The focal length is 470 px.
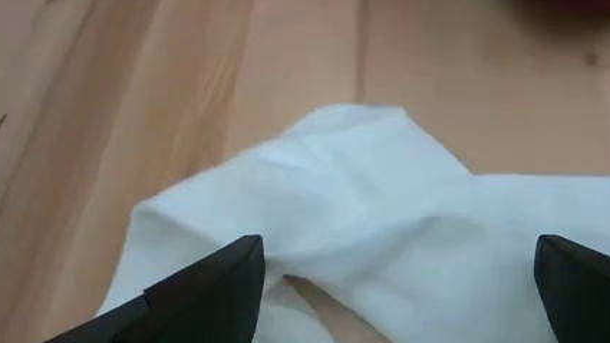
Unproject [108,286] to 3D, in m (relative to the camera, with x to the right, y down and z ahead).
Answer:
(-0.056, 0.033, 0.139)

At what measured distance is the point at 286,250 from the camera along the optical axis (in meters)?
0.114

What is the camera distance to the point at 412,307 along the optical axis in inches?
4.26

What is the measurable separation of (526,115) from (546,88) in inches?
0.50

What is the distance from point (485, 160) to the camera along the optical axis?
13.1cm

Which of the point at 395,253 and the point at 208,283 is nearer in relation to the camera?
the point at 208,283

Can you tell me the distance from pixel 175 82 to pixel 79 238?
65 mm

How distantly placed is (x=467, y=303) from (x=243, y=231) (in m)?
0.057

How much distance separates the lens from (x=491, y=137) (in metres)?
0.135

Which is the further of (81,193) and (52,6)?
(52,6)

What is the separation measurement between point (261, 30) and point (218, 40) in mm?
17

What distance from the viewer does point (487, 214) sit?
11.1 centimetres

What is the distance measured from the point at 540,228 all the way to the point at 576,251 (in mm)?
19

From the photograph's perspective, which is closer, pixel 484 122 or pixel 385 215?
pixel 385 215

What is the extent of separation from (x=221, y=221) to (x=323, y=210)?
2.6cm

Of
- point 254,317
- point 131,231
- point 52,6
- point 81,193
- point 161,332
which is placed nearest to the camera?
point 161,332

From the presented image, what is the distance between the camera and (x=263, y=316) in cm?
11.6

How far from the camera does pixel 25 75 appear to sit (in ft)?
0.659

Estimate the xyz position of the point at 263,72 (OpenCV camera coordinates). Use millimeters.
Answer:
(-15, -36, 172)

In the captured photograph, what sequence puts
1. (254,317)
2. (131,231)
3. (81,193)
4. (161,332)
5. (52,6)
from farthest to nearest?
(52,6) → (81,193) → (131,231) → (254,317) → (161,332)

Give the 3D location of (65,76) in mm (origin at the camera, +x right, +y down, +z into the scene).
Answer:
(-94, -37, 195)

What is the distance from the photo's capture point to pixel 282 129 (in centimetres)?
15.5

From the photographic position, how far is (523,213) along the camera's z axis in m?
0.110
